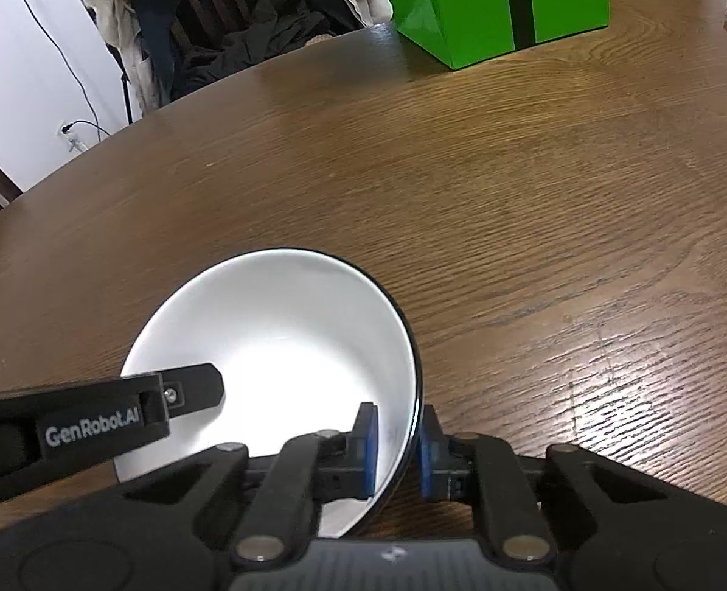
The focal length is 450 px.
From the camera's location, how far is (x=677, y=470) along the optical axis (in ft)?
0.45

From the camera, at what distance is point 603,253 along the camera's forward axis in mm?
197

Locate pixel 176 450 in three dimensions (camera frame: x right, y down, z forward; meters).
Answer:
(-0.071, 0.057, 0.152)

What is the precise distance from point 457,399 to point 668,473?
9.5cm

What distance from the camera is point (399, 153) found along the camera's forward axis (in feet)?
0.87

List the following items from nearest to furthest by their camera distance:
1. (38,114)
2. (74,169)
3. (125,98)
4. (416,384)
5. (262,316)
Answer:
(416,384) < (262,316) < (74,169) < (38,114) < (125,98)

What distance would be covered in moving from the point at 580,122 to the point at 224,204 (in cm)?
23.4

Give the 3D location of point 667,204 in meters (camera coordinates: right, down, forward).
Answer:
(0.162, -0.051, 0.201)

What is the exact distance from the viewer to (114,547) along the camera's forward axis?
0.05m

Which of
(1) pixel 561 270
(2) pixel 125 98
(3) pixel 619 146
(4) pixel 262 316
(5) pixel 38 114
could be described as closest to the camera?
(4) pixel 262 316

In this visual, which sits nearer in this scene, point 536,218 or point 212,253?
point 536,218

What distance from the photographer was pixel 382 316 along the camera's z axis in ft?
0.47

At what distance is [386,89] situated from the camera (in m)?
0.31

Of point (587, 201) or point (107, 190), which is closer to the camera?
point (587, 201)

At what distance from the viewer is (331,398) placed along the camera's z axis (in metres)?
0.17

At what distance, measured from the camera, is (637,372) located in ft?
0.54

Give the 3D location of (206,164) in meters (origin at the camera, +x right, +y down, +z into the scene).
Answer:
(-0.117, -0.097, 0.313)

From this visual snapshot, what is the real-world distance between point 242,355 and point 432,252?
0.343 ft

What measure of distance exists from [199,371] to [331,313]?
0.176 ft

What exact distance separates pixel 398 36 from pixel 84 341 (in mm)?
344

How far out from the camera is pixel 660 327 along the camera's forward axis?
17.0 cm

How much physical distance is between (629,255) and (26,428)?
0.802 ft

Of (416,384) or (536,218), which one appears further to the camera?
(536,218)
